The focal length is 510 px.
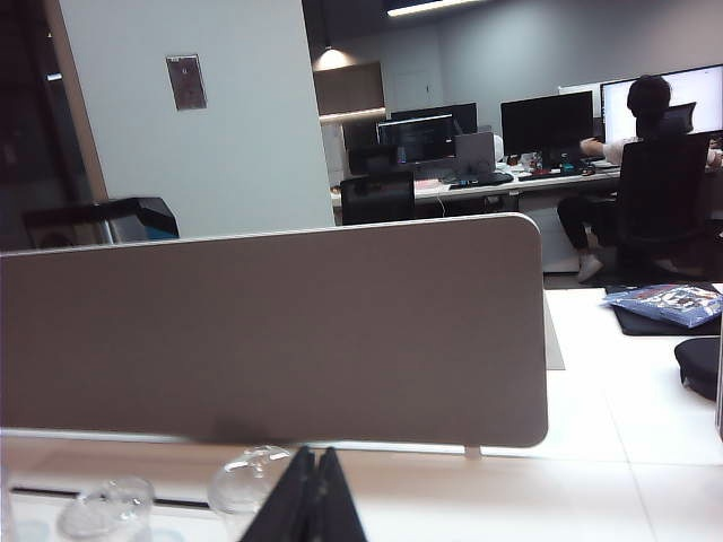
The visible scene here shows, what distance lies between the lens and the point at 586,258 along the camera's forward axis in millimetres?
3091

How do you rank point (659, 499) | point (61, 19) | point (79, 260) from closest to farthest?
point (659, 499) < point (79, 260) < point (61, 19)

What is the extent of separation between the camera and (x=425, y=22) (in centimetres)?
509.0

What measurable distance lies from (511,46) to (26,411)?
5055 mm

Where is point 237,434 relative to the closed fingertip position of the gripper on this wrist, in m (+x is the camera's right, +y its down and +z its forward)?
(-0.198, 0.225, 0.722)

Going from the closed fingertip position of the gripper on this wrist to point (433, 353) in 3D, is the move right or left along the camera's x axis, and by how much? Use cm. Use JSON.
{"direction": "right", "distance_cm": 9.6}

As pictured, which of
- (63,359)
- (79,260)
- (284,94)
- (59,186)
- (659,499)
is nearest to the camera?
(659,499)

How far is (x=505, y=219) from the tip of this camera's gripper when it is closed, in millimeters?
549

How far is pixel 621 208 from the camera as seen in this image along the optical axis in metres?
2.67

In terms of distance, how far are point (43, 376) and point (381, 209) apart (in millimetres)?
2467

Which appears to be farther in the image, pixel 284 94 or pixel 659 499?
pixel 284 94

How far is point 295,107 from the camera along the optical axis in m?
2.22

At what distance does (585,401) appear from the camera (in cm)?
83.7

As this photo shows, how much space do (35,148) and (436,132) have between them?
2.95 metres

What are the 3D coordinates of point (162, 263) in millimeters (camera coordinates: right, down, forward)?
(-296, -8, 742)

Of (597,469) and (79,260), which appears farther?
(79,260)

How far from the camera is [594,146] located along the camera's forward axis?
11.286ft

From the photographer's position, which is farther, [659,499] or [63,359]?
[63,359]

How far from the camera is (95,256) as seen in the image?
30.20 inches

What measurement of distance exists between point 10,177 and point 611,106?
3920 mm

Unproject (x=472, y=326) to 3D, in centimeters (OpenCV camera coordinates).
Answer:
(13.5, 7.4, 66.0)

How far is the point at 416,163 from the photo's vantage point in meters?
4.40

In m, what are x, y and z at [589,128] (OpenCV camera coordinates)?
(1.486, -0.949, 3.468)

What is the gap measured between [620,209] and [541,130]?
42.63 inches

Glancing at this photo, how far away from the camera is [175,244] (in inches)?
28.58

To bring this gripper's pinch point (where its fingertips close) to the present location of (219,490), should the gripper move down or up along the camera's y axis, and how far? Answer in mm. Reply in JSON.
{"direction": "down", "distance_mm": 177}

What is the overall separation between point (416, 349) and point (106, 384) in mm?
525
